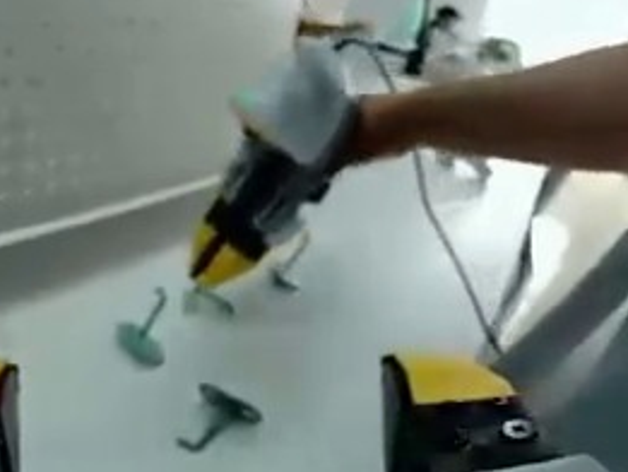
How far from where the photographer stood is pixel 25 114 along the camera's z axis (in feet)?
1.206

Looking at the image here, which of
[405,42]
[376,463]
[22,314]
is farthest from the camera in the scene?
[405,42]

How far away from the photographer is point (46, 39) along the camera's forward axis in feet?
1.157

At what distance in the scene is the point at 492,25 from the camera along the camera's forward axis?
489.3 cm

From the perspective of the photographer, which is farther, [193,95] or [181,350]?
[193,95]

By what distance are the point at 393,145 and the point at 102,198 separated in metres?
0.295

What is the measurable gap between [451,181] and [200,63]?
0.516 metres

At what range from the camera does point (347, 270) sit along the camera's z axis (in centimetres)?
53.2

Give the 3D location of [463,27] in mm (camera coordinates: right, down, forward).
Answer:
(1694, -2108, 5034)

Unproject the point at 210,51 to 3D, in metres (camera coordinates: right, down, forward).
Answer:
(-0.113, -0.205, 0.536)

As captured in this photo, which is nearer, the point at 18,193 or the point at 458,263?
the point at 18,193

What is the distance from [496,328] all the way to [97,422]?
0.372 metres

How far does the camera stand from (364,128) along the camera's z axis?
39.1 centimetres

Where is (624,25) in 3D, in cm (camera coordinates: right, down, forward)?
(328.6, -182.2, 419.3)

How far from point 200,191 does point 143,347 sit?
0.301 m

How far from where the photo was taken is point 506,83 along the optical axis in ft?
1.122

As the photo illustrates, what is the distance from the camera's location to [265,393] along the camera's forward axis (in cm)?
34.8

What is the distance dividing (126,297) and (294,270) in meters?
0.171

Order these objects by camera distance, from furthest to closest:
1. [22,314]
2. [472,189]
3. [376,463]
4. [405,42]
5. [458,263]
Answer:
1. [405,42]
2. [472,189]
3. [458,263]
4. [22,314]
5. [376,463]

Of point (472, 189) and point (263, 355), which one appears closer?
point (263, 355)

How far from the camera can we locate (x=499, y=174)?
0.996m

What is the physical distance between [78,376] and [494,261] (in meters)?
0.495

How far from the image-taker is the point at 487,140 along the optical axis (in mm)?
358
